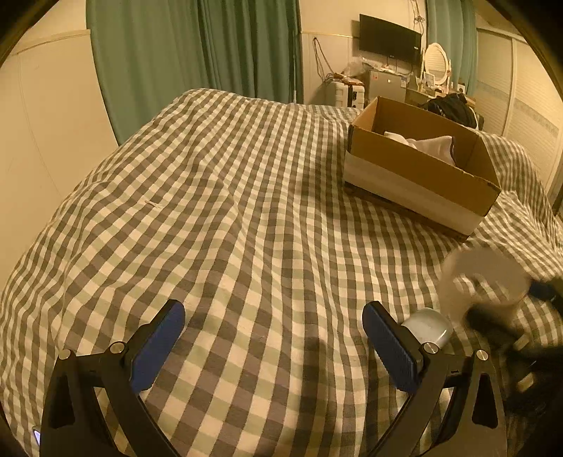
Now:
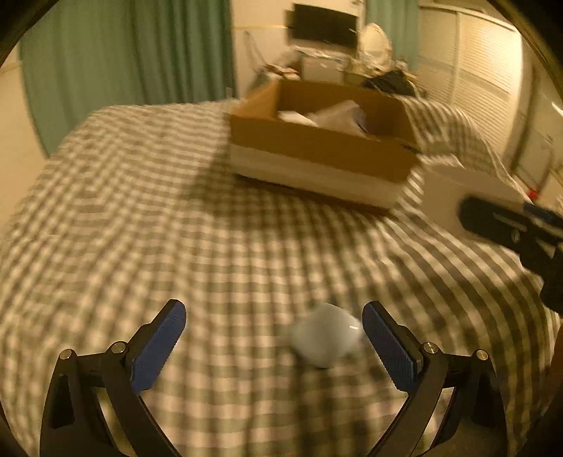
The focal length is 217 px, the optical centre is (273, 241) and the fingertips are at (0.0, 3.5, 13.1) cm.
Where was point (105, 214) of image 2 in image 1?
[223, 191]
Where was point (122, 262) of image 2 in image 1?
[251, 244]
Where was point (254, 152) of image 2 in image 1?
[367, 164]
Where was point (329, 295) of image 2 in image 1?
[426, 301]
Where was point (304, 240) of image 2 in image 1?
[405, 252]
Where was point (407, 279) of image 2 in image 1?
[482, 296]
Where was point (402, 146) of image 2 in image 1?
[489, 185]
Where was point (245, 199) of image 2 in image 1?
[352, 205]
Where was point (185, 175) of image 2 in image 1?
[293, 171]
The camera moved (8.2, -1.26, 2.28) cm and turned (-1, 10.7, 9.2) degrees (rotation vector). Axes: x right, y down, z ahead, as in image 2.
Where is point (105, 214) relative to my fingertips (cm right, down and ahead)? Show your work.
Same point in image 1: (223, 191)
Lens distortion: too large to triangulate
Depth ≈ 17.4 cm
Right of the camera ≈ -17.5 cm
Down from the camera ≈ -2.7 cm
Offset = (right, down, depth) − fingertips = (-17.5, -2.7, 17.4) − (0.0, 3.5, 13.1) = (-17.5, -6.2, 4.3) cm
Between the fingers? no
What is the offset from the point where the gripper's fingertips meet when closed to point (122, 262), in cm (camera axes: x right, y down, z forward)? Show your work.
Same point in image 1: (251, 244)
Lens distortion: too large to triangulate
Depth ≈ 16.0 cm
Right of the camera ≈ -13.6 cm
Down from the camera ≈ 1.9 cm
Offset = (right, down, depth) − fingertips = (-13.6, 1.9, 16.0) − (0.0, 3.5, 13.1) = (-13.6, -1.6, 2.9) cm
Between the fingers? no
